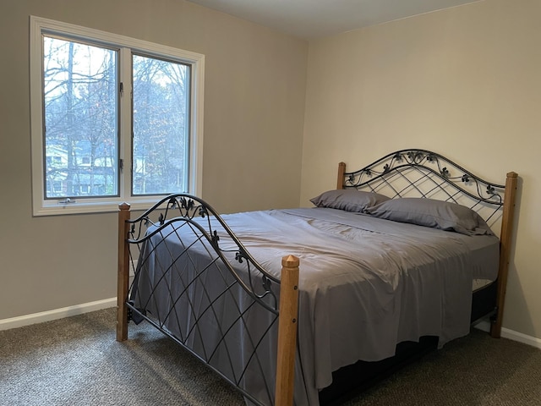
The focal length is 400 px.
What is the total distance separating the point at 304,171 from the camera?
14.1 feet

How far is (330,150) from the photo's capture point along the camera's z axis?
4.04 meters

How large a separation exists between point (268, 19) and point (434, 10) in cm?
138

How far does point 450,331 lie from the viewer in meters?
2.26

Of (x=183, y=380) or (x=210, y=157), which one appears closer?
(x=183, y=380)

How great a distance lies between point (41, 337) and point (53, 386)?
25.7 inches

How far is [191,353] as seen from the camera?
2.04m

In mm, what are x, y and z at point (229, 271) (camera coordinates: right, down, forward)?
(-184, 306, 1798)

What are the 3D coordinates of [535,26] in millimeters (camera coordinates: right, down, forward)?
(1773, -1179, 2676)

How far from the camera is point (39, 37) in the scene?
8.56ft

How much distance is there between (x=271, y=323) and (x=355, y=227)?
127 centimetres

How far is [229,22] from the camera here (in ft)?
11.6

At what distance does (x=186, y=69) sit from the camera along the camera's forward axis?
11.2 ft

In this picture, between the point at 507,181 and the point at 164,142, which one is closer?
the point at 507,181

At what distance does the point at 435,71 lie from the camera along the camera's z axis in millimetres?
3205

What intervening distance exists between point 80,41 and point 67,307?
1.92m

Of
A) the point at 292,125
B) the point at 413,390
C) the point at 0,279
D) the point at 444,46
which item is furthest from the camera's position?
the point at 292,125

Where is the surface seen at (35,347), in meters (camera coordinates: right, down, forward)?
(-1.44, 0.89, 2.46)

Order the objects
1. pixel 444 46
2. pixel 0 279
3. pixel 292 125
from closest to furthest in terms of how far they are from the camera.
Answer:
pixel 0 279 → pixel 444 46 → pixel 292 125

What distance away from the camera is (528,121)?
107 inches

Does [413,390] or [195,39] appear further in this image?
[195,39]

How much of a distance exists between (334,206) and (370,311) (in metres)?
1.88

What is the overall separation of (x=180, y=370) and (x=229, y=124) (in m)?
2.19
